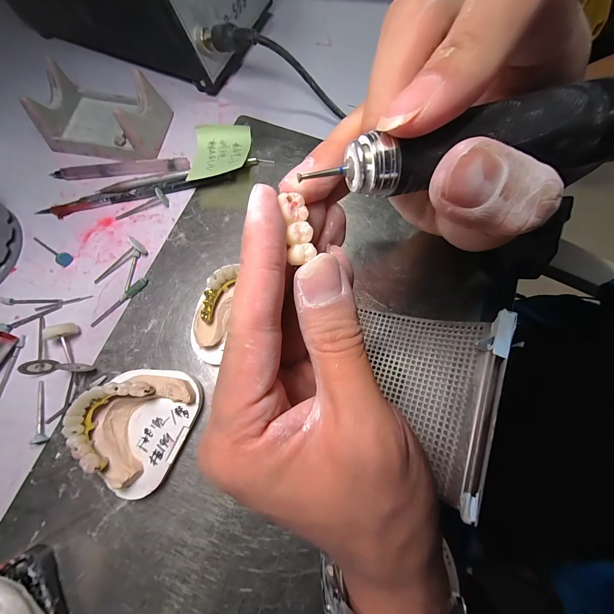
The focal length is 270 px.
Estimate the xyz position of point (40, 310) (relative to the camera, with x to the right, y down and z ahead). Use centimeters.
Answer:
(-21.1, 0.3, 21.6)

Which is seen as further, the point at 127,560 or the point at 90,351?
the point at 90,351

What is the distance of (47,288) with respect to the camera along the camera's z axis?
22.2 centimetres

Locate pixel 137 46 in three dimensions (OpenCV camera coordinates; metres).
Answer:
(-0.161, -0.248, 0.260)

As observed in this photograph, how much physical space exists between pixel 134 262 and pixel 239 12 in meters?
0.271

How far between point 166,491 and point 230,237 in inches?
7.60

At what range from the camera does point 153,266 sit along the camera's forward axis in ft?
0.750

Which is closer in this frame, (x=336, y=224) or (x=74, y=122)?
(x=336, y=224)

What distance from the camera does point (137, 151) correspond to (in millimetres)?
244

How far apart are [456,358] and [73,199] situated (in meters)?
0.335

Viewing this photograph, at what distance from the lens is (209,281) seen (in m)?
0.186

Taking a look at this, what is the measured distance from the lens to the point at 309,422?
91mm

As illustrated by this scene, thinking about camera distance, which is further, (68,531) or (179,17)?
(179,17)

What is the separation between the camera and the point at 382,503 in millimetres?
79

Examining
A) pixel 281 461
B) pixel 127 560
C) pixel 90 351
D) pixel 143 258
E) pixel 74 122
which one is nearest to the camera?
pixel 281 461

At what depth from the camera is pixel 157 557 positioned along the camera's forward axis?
0.569 ft

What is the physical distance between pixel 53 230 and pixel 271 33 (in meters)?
0.314

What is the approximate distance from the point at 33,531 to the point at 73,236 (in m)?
0.215

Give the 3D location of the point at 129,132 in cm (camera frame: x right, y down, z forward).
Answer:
(-15.0, -14.7, 23.0)

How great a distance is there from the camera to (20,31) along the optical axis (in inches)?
11.53

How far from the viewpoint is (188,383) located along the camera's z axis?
0.619 feet

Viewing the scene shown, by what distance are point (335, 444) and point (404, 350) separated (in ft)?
0.397

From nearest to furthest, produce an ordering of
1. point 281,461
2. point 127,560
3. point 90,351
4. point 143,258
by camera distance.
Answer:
point 281,461, point 127,560, point 90,351, point 143,258
